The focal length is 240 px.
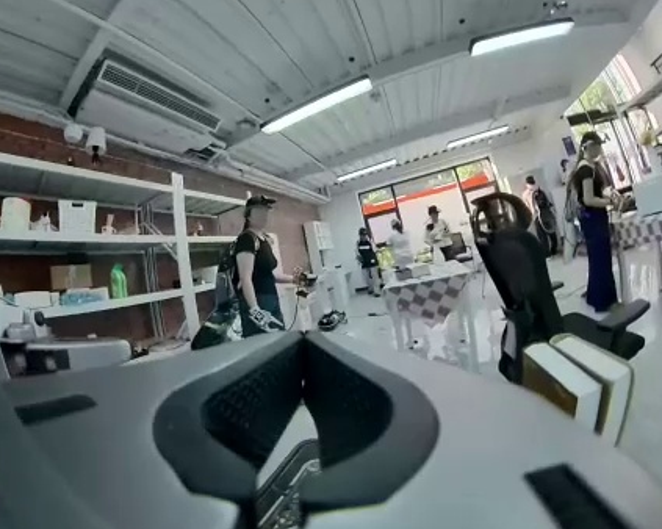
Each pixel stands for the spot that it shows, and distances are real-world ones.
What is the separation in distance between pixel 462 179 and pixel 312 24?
4.370 metres

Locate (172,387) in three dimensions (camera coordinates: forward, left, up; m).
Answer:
(0.056, 0.043, -0.037)

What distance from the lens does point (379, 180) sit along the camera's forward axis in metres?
4.837

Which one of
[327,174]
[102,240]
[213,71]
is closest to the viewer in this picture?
[102,240]

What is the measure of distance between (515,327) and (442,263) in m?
1.242

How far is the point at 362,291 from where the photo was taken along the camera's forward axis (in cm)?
524.3

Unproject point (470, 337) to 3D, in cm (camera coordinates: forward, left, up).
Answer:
(155.4, -96.3, -53.0)

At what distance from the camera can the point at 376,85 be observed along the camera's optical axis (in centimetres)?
195.5

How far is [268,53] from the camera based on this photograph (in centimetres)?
150.2

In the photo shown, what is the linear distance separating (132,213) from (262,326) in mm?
1703

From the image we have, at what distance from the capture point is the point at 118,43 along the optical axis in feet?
2.798

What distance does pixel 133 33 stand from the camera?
2.771 feet

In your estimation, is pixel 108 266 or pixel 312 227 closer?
pixel 108 266

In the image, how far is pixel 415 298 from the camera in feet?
5.270

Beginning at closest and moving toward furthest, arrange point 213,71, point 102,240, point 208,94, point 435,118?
point 102,240
point 213,71
point 208,94
point 435,118

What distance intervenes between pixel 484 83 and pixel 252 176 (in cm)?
368.6

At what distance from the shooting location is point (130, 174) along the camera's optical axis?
1.776 metres

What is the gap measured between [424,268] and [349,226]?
138.97 inches

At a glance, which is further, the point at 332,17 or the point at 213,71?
the point at 213,71

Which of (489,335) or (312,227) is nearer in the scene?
(489,335)

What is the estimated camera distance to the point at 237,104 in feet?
6.004

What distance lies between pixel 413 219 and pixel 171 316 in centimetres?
456.9

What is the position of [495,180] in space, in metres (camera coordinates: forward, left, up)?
(4.288, -3.518, 1.612)
